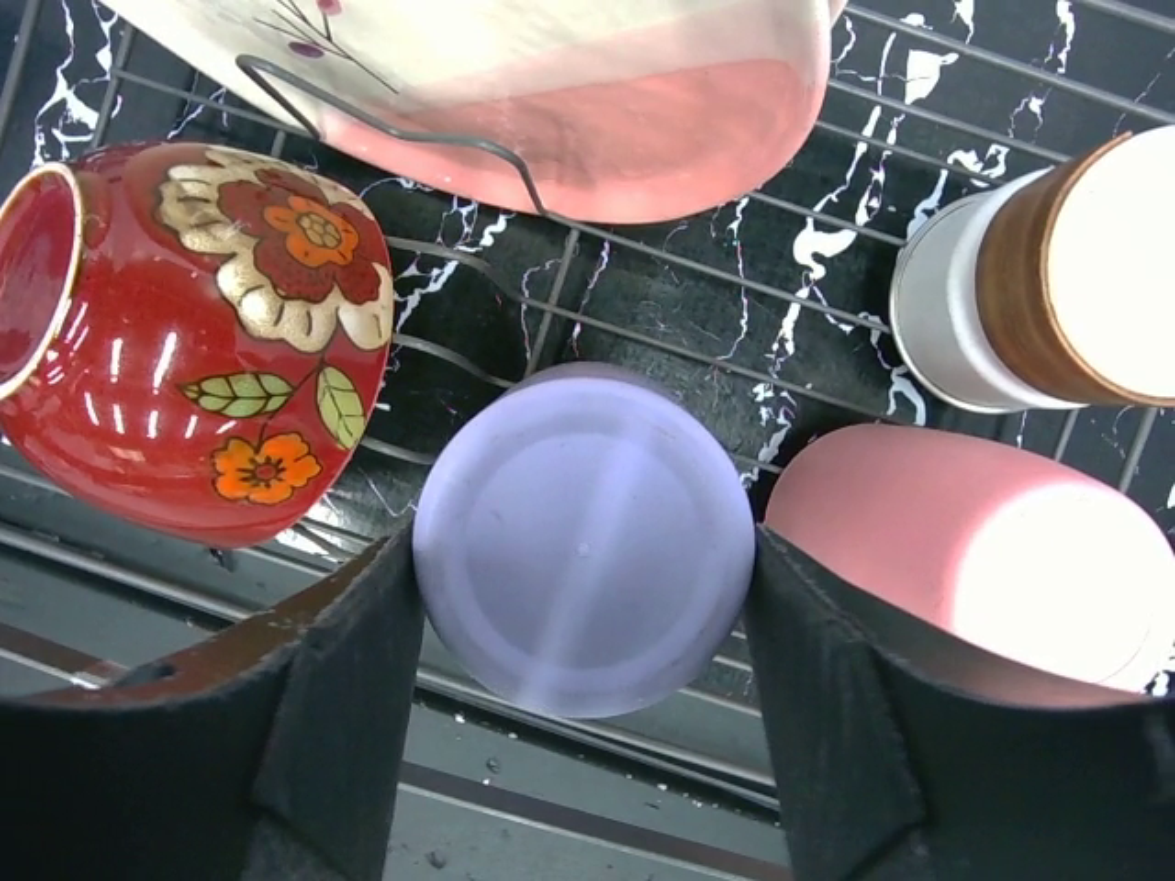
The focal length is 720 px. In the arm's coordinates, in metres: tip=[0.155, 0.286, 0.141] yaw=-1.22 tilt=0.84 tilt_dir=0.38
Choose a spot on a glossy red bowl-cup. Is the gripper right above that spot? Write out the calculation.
Glossy red bowl-cup: pixel (184, 331)
Going straight down, the gripper lands at: (586, 542)
Gap right in the image: about -0.089 m
Gap up in the image: about 0.045 m
Image right, in the arm's axes = (cos(yaw), sin(yaw)) = (cos(-1.22), sin(-1.22)) = (0.344, -0.939)
Image up, in the arm's axes = (-sin(yaw), cos(yaw)) = (0.939, 0.344)
Move = gap right * image right + gap up * image up = -0.089 * (0.344, -0.939) + 0.045 * (0.939, 0.344) = (0.012, 0.099) m
New position = tip + move = (0.155, 0.286) + (0.012, 0.099) = (0.167, 0.385) m
Distance to move = sqrt(0.012^2 + 0.099^2) = 0.100 m
Lined up (within 0.02 m)? 0.100 >= 0.02, so no
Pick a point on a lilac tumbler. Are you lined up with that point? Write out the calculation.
Lilac tumbler: pixel (584, 496)
Going straight down, the gripper lands at: (586, 542)
Gap right in the image: about 0.001 m
Gap up in the image: about 0.011 m
Image right, in the arm's axes = (cos(yaw), sin(yaw)) = (cos(-1.22), sin(-1.22)) = (0.344, -0.939)
Image up, in the arm's axes = (-sin(yaw), cos(yaw)) = (0.939, 0.344)
Move = gap right * image right + gap up * image up = 0.001 * (0.344, -0.939) + 0.011 * (0.939, 0.344) = (0.011, 0.003) m
New position = tip + move = (0.155, 0.286) + (0.011, 0.003) = (0.166, 0.289) m
Distance to move = sqrt(0.011^2 + 0.003^2) = 0.011 m
Lined up (within 0.02 m)? 0.011 < 0.02, so yes
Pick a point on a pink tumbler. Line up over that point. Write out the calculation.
Pink tumbler: pixel (955, 569)
Going straight down, the gripper lands at: (586, 542)
Gap right in the image: about 0.078 m
Gap up in the image: about -0.007 m
Image right, in the arm's axes = (cos(yaw), sin(yaw)) = (cos(-1.22), sin(-1.22)) = (0.344, -0.939)
Image up, in the arm's axes = (-sin(yaw), cos(yaw)) = (0.939, 0.344)
Move = gap right * image right + gap up * image up = 0.078 * (0.344, -0.939) + (-0.007) * (0.939, 0.344) = (0.020, -0.076) m
New position = tip + move = (0.155, 0.286) + (0.020, -0.076) = (0.175, 0.210) m
Distance to move = sqrt(0.020^2 + (-0.076)^2) = 0.079 m
Already lined up (within 0.02 m)? 0.079 >= 0.02, so no
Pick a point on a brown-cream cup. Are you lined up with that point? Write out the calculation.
Brown-cream cup: pixel (1029, 276)
Going straight down, the gripper lands at: (586, 542)
Gap right in the image: about 0.108 m
Gap up in the image: about 0.060 m
Image right, in the arm's axes = (cos(yaw), sin(yaw)) = (cos(-1.22), sin(-1.22)) = (0.344, -0.939)
Image up, in the arm's axes = (-sin(yaw), cos(yaw)) = (0.939, 0.344)
Move = gap right * image right + gap up * image up = 0.108 * (0.344, -0.939) + 0.060 * (0.939, 0.344) = (0.093, -0.081) m
New position = tip + move = (0.155, 0.286) + (0.093, -0.081) = (0.248, 0.205) m
Distance to move = sqrt(0.093^2 + (-0.081)^2) = 0.123 m
Lined up (within 0.02 m)? 0.123 >= 0.02, so no
